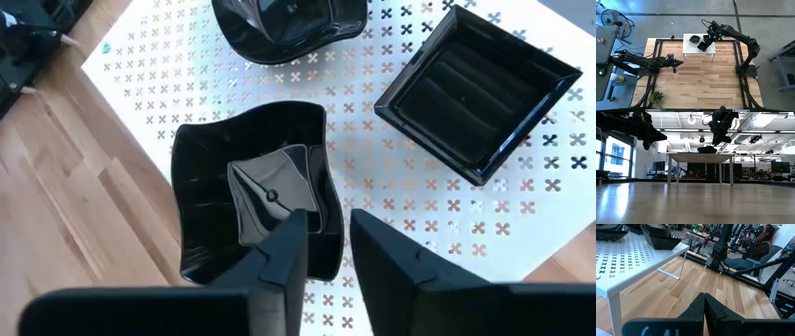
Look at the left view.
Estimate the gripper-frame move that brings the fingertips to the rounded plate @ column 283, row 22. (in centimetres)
It needs 2.3 cm left, 7.4 cm up and 10.4 cm forward.
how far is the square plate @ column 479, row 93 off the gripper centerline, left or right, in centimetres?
It comes to 7.7 cm right.
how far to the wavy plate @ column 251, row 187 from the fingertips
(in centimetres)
I estimate 8.1 cm.
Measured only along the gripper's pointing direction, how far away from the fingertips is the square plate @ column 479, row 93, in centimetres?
Around 5.7 cm to go.
